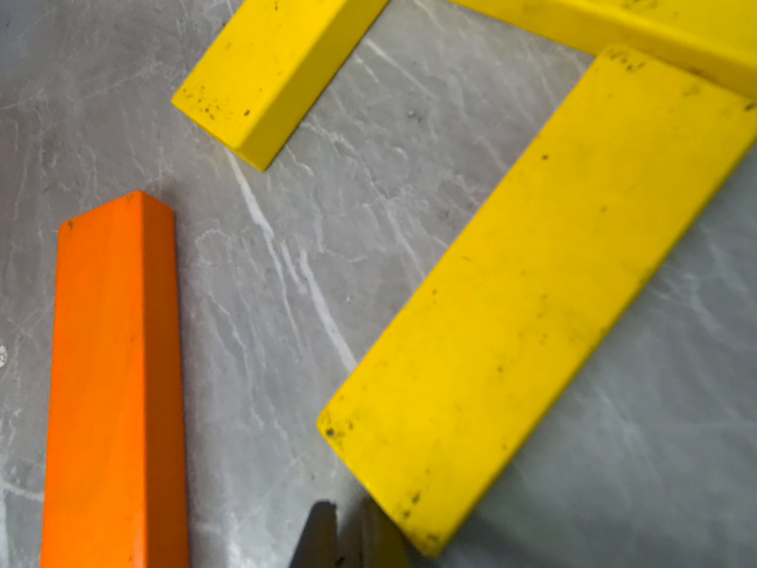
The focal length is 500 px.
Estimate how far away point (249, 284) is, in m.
0.127
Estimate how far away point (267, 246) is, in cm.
12.9
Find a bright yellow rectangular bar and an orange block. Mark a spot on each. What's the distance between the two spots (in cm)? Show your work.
Bright yellow rectangular bar: at (494, 334), depth ≈ 9.1 cm
Orange block: at (112, 529), depth ≈ 10.5 cm
Gap across the image ≈ 8.6 cm
Depth gap = 10.5 - 9.1 = 1.4 cm
Straight-line distance = √(gap across the image² + depth gap²) = √(8.6² + 1.4²) = 8.7 cm
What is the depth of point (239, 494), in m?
0.111
